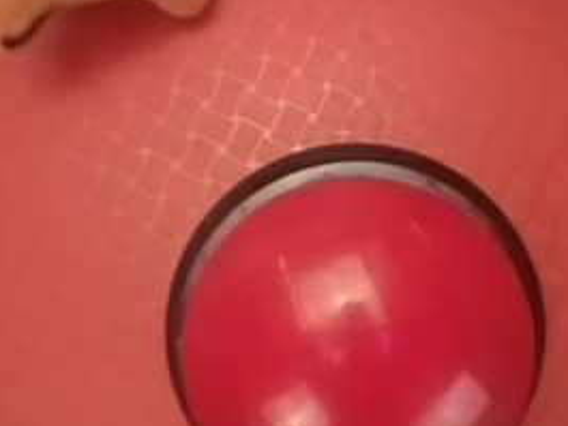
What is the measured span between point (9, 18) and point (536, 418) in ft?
0.486

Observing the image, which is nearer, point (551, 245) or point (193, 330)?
point (193, 330)

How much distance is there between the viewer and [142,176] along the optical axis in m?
0.179

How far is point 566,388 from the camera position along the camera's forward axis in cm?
16.6

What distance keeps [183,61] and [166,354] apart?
7.2 cm

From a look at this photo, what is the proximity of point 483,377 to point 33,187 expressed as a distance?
118mm

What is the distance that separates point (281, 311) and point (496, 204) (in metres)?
0.057

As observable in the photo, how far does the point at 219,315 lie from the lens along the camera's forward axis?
0.140 metres

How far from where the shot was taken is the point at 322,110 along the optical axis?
174 millimetres

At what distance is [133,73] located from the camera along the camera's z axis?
0.589ft

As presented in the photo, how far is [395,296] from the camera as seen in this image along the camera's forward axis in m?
0.134

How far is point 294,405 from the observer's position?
135 millimetres

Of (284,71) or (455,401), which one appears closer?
(455,401)

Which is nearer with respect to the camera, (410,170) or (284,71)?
(410,170)

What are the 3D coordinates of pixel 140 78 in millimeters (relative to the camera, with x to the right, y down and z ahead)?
(-35, -33, 179)

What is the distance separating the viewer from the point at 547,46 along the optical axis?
0.552 ft

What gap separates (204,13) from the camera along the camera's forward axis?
178 millimetres

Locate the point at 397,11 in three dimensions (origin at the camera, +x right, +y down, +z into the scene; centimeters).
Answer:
(2.7, -4.9, 17.3)

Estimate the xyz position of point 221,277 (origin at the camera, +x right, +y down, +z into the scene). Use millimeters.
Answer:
(-12, 13, 142)

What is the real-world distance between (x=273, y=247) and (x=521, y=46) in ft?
0.268

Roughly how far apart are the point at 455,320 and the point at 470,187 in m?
0.036
